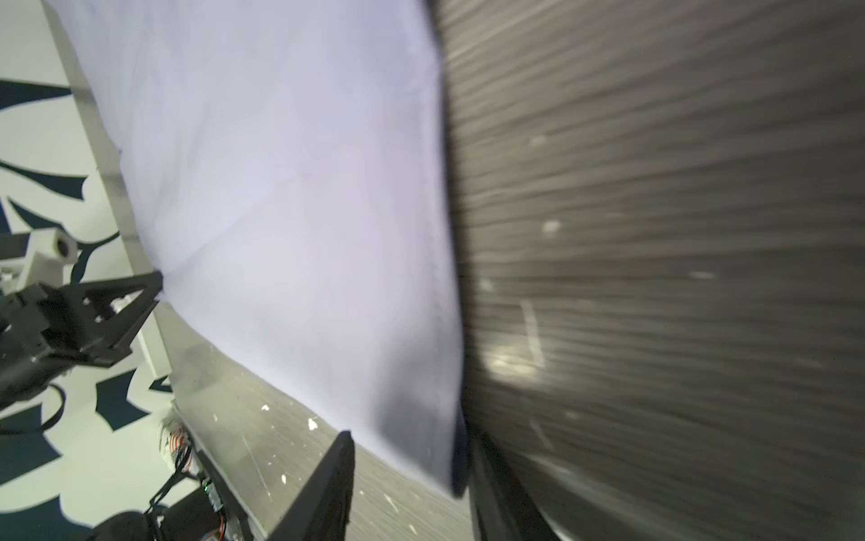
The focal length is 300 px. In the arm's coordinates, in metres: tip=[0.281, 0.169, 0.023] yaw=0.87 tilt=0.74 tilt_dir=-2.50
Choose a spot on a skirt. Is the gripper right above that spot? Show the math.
Skirt: at (290, 187)
Going straight down, the gripper lands at: (439, 426)
Error right in the picture ≈ -0.044 m
Error up in the picture ≈ 0.071 m
Picture right, in the arm's axes = (cos(yaw), sin(yaw)) = (cos(0.87), sin(0.87)) = (0.645, 0.764)
Picture up, in the arm's axes = (-sin(yaw), cos(yaw)) = (-0.764, 0.645)
Move = error right × picture right + error up × picture up = -0.044 × (0.645, 0.764) + 0.071 × (-0.764, 0.645) = (-0.083, 0.012) m
Goal = tip + move = (0.281, 0.169) + (-0.083, 0.012) = (0.198, 0.181) m
Length of the move = √((-0.083)² + 0.012²) = 0.084 m
Lined up (within 0.02 m)? 0.084 ≥ 0.02, so no
